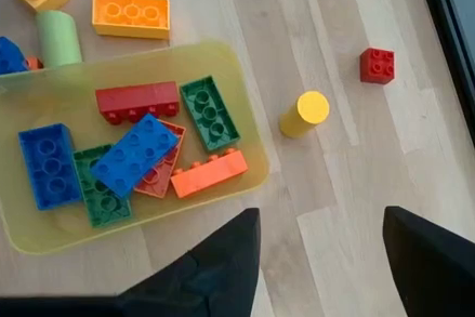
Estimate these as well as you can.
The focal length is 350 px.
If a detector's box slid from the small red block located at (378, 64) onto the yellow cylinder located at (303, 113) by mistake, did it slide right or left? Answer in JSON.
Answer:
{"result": "left"}
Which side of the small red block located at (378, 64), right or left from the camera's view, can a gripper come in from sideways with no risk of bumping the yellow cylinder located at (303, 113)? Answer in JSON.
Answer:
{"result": "right"}
